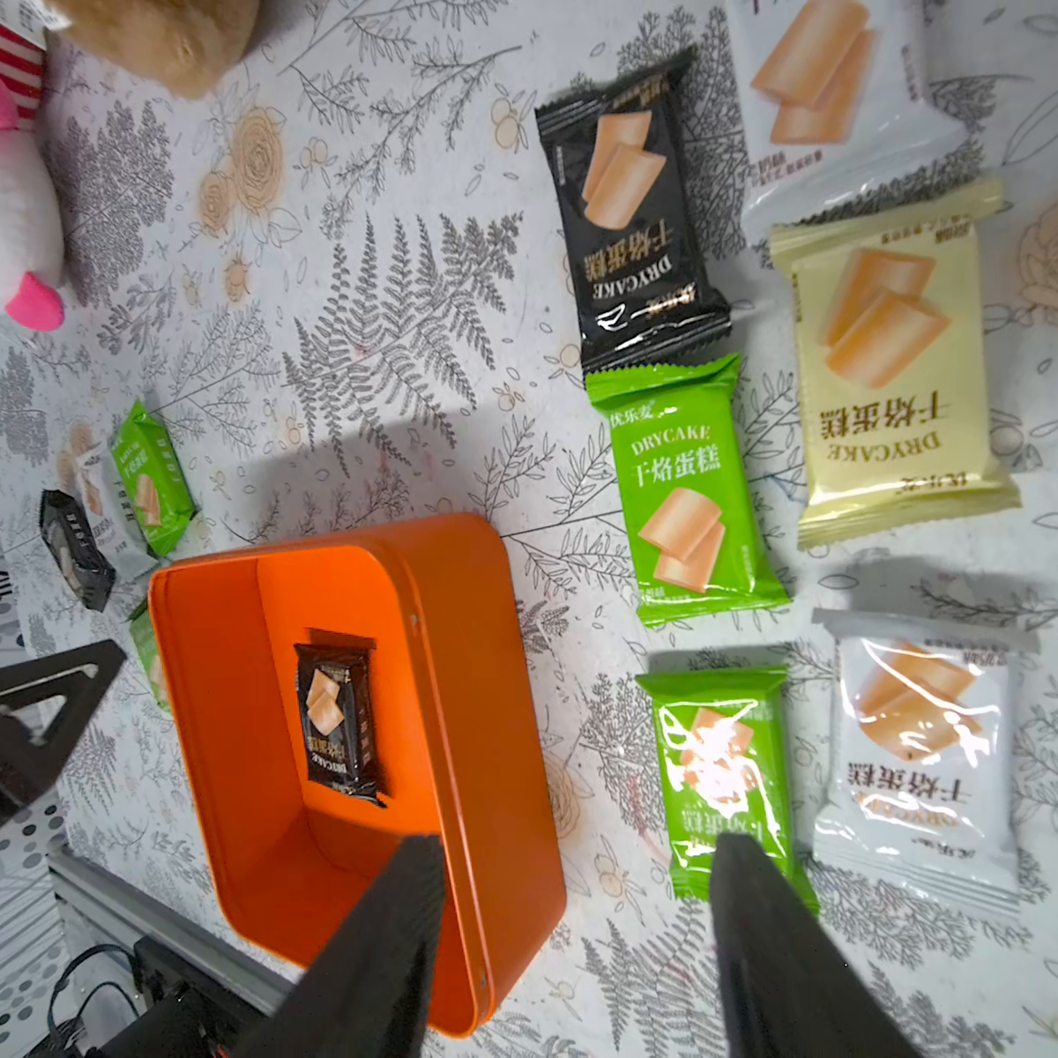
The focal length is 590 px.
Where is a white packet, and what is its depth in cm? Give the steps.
Pixel: (916, 824)
Opposite edges: (908, 887), (925, 620)
Size in the image = sqrt((925 - 908)^2 + (887 - 620)^2) = 268 px
Actual size: about 8.1 cm
Distance from the camera = focal length * actual size / size in the image = 590 * 8.1 / 268 = 17.8 cm
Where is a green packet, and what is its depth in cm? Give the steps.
Pixel: (693, 534)
Opposite edges: (622, 502), (745, 478)
Size in the image = sqrt((745 - 622)^2 + (502 - 478)^2) = 125 px
Actual size: about 4.1 cm
Distance from the camera = focal length * actual size / size in the image = 590 * 4.1 / 125 = 19.4 cm
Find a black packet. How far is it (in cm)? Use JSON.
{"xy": [651, 310], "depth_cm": 18.3}
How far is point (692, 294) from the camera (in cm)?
17.7
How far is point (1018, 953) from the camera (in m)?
0.175
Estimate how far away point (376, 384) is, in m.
0.270
